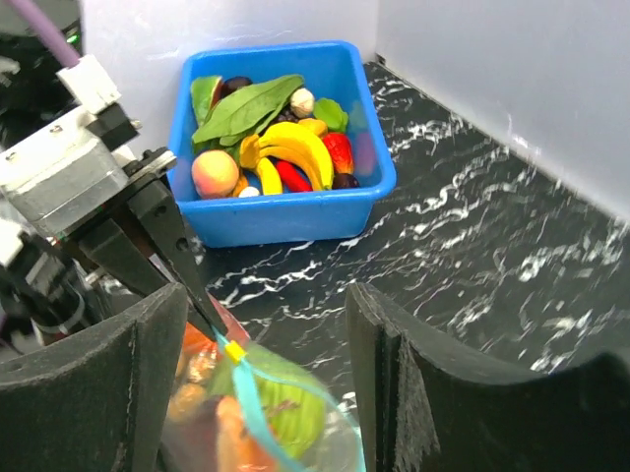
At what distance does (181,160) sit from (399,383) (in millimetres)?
576

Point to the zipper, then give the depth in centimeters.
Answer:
(250, 403), 26.1 centimeters

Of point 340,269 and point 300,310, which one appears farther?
point 340,269

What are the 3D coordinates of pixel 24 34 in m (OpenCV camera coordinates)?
(-0.133, -0.092, 0.186)

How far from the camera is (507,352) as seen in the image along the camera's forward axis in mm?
534

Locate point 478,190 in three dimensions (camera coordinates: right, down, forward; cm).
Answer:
(26.4, -7.4, 70.8)

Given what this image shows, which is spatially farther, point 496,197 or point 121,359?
point 496,197

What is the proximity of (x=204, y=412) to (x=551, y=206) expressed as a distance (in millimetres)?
624

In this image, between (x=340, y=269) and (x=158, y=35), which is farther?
(x=158, y=35)

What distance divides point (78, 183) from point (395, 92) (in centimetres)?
80.8

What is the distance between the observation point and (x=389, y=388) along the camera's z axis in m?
0.09

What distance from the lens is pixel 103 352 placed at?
8.5 centimetres

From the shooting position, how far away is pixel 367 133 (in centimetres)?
62.7

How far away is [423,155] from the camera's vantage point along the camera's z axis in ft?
2.50

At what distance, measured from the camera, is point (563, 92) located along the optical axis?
26.69 inches

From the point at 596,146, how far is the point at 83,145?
28.82 inches

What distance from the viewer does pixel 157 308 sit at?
116 millimetres

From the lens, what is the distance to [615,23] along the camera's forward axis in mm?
584
